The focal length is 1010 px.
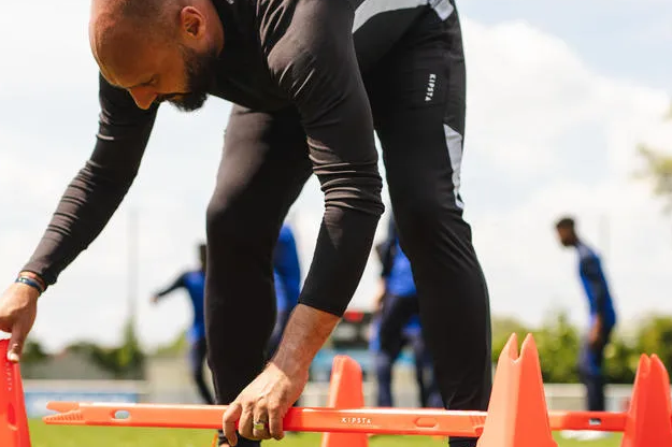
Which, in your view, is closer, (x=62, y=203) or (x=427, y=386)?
(x=62, y=203)

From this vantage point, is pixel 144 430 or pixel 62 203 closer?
pixel 62 203

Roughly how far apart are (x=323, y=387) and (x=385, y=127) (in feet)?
77.3

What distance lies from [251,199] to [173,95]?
57 centimetres

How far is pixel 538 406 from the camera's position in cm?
276

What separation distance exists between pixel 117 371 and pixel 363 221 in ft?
132

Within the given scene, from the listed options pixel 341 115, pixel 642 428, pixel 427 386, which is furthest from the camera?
pixel 427 386

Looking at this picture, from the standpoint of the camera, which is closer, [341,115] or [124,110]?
[341,115]

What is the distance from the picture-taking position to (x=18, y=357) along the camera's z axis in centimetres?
361

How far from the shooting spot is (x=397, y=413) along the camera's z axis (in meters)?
2.97

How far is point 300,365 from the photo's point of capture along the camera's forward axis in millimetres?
2852

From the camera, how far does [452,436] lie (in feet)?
10.9

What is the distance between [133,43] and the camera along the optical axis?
115 inches

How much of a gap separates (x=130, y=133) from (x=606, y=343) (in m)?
8.78

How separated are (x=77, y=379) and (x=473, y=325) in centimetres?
3875

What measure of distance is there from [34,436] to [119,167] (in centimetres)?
675

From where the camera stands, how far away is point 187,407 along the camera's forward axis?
311 centimetres

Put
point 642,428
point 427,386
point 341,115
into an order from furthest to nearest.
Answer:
1. point 427,386
2. point 642,428
3. point 341,115

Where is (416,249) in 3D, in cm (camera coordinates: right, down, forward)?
(27, 9, 334)

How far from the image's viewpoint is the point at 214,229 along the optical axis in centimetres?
368

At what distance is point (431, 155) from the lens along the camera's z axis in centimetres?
336

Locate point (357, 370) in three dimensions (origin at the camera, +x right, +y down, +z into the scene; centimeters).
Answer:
(10, 69, 475)

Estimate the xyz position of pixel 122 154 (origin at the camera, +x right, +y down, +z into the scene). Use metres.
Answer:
(-0.78, -0.25, 3.76)
